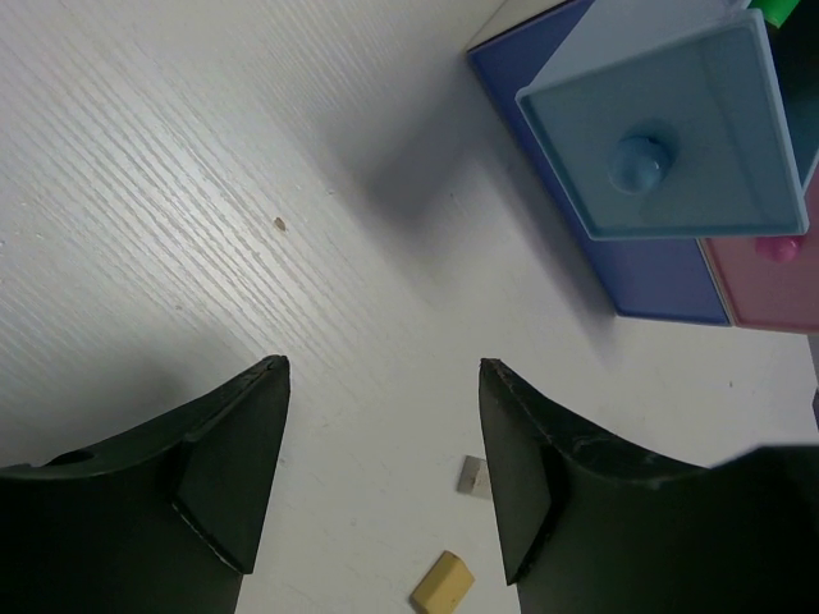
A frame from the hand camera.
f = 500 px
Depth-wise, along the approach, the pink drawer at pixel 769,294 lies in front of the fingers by 107 millimetres.
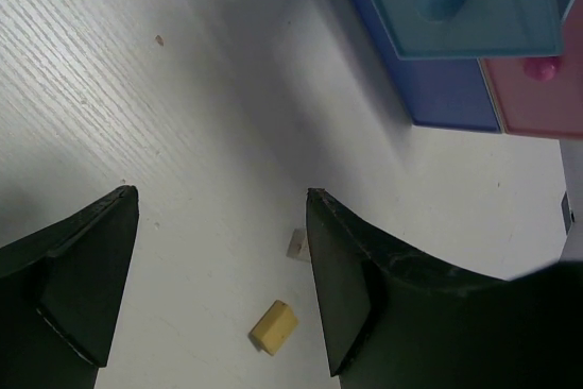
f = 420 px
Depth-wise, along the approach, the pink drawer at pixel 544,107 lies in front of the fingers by 132 millimetres.
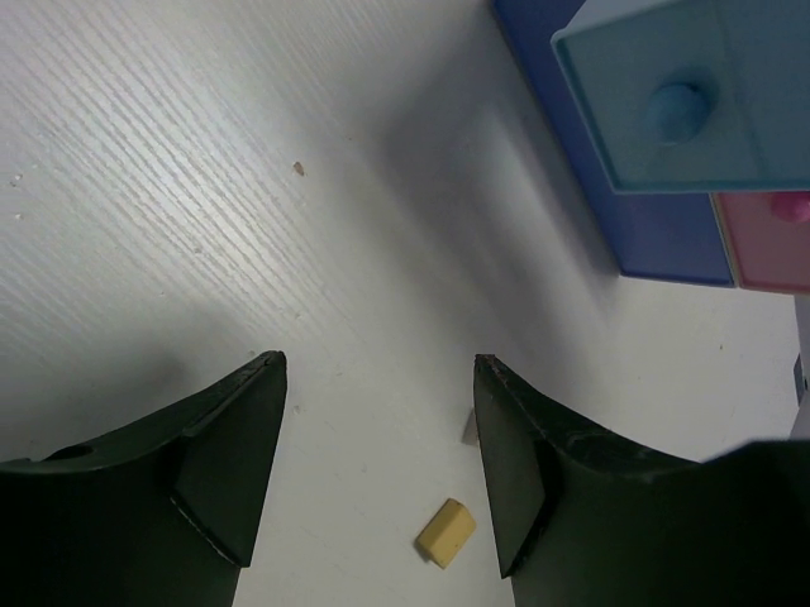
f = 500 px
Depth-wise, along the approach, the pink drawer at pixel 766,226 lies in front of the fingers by 127 millimetres.
